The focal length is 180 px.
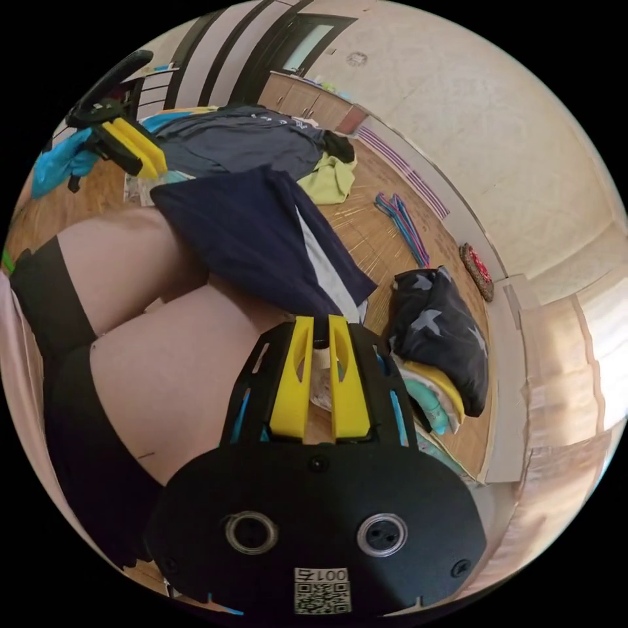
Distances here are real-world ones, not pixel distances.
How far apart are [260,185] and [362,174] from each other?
805 millimetres

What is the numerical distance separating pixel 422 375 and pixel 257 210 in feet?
1.321

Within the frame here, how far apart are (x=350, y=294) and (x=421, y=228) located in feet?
3.225

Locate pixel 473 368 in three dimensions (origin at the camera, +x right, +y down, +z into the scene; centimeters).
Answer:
(27.8, 8.8, 24.4)

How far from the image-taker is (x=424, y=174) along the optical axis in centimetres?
130.6

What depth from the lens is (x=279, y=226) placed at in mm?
297

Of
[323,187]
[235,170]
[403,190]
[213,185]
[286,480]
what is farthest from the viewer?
[403,190]

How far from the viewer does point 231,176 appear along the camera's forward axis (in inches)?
10.56

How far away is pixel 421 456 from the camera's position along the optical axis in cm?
4.3

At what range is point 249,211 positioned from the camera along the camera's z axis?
0.274 metres

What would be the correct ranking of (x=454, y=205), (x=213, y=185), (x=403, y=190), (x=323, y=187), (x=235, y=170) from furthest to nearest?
(x=454, y=205), (x=403, y=190), (x=323, y=187), (x=235, y=170), (x=213, y=185)

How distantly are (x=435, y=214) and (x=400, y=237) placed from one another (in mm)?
1449

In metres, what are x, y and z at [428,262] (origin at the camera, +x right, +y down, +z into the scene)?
(0.467, -0.230, 0.651)

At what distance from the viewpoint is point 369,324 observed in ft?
1.254

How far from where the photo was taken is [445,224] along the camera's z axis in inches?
59.68

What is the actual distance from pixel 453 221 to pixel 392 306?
6.184 ft

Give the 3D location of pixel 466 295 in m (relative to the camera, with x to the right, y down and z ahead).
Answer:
(1.053, -0.161, 1.013)

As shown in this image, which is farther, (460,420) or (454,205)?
(454,205)

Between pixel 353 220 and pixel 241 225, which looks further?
pixel 353 220

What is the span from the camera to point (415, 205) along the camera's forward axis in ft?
3.778

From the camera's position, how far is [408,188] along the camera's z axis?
1.343 m

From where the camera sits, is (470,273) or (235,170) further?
(470,273)
